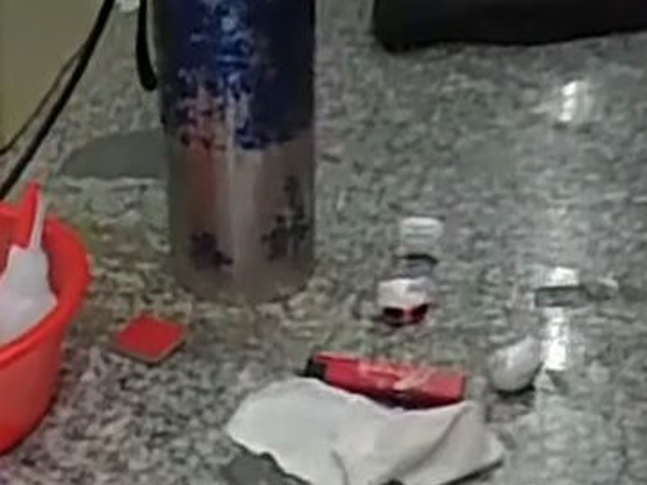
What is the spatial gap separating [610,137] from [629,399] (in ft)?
0.885

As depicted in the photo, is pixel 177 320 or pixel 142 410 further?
pixel 177 320

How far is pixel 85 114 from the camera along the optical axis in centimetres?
88.1

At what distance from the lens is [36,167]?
832mm

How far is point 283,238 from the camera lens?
2.186 ft

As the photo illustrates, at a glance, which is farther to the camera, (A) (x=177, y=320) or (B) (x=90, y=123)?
(B) (x=90, y=123)

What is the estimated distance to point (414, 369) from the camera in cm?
63.0

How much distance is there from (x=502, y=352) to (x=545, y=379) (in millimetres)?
24

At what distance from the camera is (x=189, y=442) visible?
59.1 cm

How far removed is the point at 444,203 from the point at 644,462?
0.231m

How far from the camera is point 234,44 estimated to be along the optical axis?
1.998ft

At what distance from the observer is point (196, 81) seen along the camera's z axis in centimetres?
62.2

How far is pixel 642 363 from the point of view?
648 mm

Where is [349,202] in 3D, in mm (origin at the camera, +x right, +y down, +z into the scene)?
(15, -24, 777)

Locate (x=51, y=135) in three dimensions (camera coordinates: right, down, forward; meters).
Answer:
(-0.184, -0.072, 0.859)

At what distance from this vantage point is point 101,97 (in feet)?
2.937

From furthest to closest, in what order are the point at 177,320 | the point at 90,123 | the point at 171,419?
the point at 90,123
the point at 177,320
the point at 171,419

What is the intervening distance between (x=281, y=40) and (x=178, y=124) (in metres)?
0.072

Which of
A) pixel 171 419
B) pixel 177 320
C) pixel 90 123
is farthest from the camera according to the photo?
pixel 90 123

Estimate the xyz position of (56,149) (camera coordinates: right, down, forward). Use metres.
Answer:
(-0.178, -0.062, 0.850)

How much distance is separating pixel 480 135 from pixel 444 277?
16.6cm

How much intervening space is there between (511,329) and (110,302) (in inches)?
8.30
